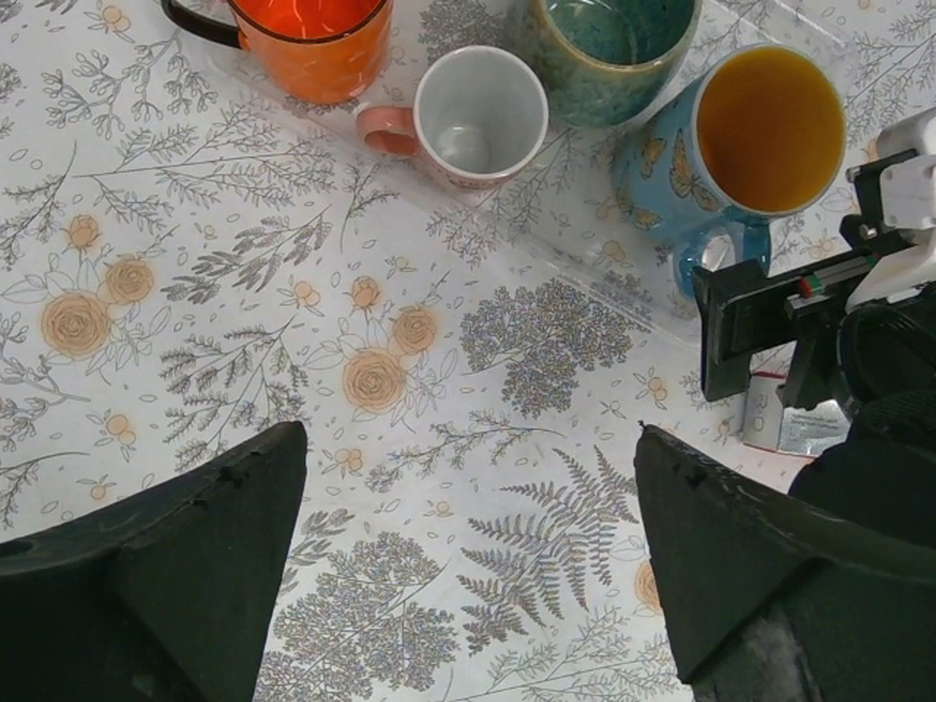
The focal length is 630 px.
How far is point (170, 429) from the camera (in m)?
0.387
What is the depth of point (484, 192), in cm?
41.1
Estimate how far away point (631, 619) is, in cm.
42.5
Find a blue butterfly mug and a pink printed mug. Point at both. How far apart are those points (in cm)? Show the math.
Blue butterfly mug: pixel (733, 160), depth ≈ 38.7 cm
Pink printed mug: pixel (470, 127), depth ≈ 40.8 cm
Offset across the image ≈ 16.5 cm
Depth offset = 40.8 - 38.7 = 2.1 cm
Distance = √(offset across the image² + depth offset²) = √(16.5² + 2.1²) = 16.6 cm
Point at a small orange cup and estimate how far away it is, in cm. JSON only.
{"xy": [297, 47], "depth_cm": 31.5}
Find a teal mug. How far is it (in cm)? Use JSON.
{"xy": [638, 40], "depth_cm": 40.0}
